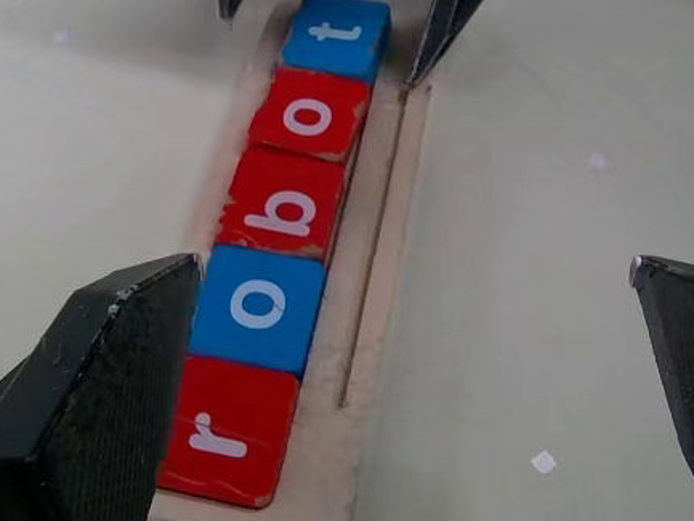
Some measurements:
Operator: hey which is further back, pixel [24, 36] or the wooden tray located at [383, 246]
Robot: Probably pixel [24, 36].
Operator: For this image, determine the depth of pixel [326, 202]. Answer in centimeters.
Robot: Roughly 17.8 centimeters from the viewpoint.
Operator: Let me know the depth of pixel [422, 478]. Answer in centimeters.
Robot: It's 15.7 centimeters away.
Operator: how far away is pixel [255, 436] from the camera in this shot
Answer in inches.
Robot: It's 6.0 inches away.
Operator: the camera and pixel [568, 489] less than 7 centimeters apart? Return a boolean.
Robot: false
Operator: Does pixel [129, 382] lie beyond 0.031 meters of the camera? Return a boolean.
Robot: true
